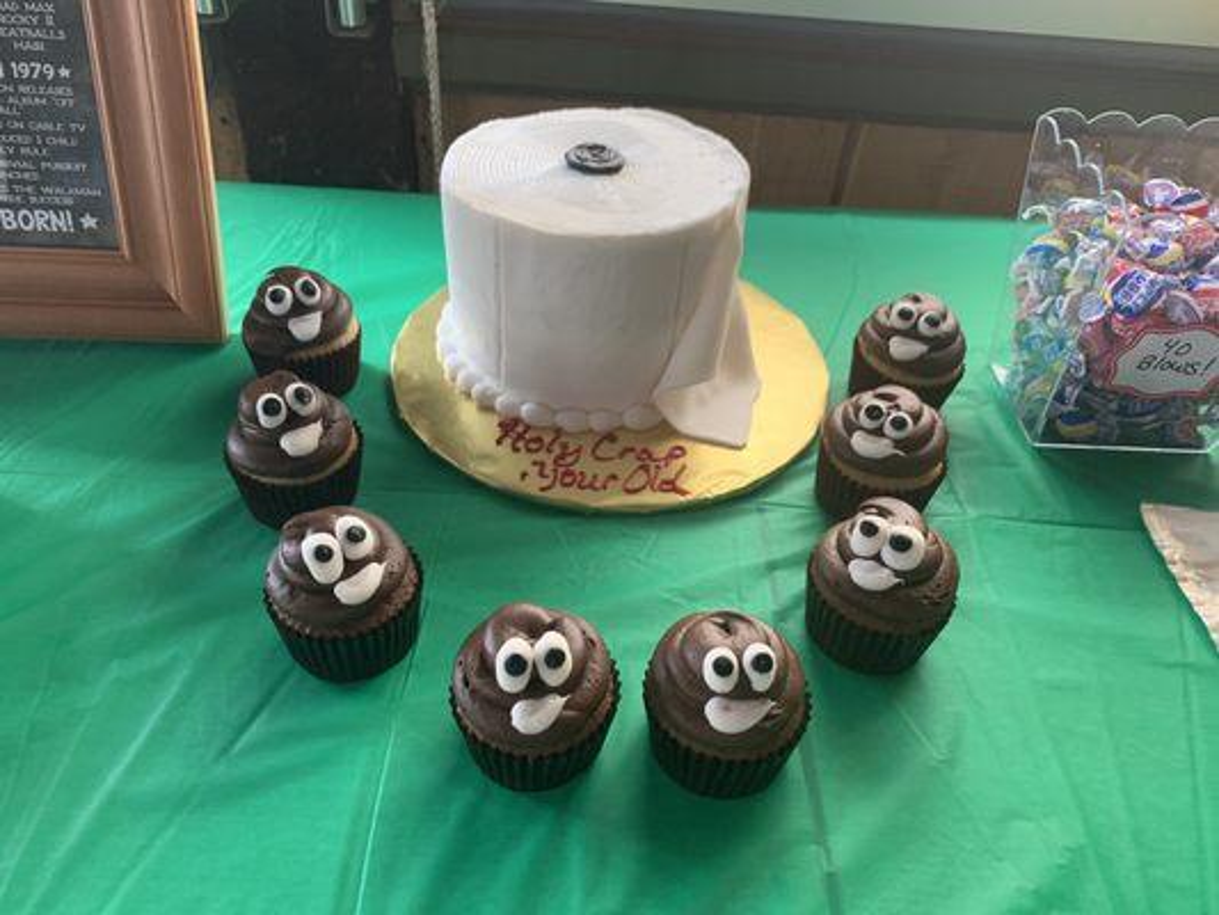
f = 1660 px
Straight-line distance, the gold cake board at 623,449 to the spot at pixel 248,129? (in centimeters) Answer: 43
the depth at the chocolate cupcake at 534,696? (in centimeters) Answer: 72
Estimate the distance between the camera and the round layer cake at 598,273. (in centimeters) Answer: 86
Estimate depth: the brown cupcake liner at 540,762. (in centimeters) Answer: 73
